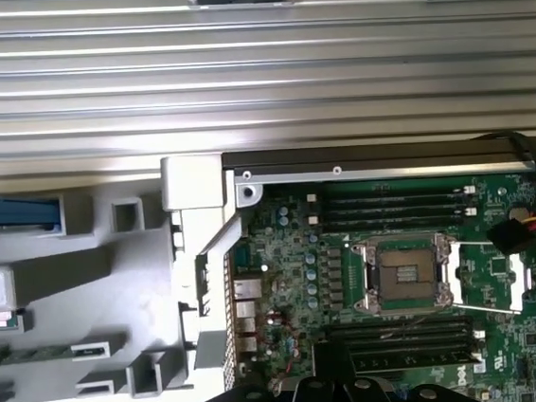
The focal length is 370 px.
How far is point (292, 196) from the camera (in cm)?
35.7
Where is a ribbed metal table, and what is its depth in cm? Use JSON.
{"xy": [283, 66], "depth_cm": 37.8}
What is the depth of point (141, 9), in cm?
37.2
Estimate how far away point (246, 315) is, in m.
0.329
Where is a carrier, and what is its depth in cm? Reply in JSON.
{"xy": [29, 214], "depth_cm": 29.5}
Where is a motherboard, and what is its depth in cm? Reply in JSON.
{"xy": [398, 265], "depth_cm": 36.0}
